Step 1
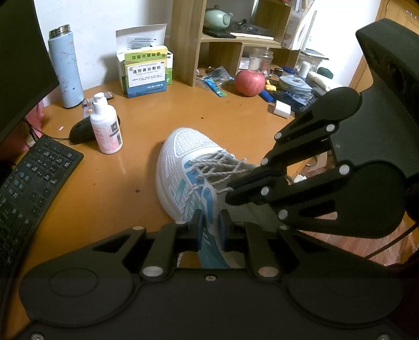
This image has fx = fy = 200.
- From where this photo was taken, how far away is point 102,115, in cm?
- 25.9 centimeters.
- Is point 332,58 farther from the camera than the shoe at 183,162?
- Yes.
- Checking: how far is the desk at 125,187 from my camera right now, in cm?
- 27.9 centimeters.
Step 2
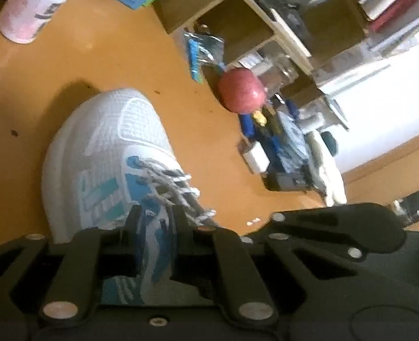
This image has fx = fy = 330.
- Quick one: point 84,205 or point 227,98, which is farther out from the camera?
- Point 227,98.
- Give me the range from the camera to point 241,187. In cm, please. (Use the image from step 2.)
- 49.9 centimeters.
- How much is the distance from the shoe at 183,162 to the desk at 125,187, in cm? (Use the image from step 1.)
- 10.9 centimeters.
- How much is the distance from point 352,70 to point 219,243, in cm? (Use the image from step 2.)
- 71.5 centimeters.
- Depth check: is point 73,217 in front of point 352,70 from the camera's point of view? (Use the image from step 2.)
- Yes.
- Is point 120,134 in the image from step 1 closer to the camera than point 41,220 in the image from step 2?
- No.
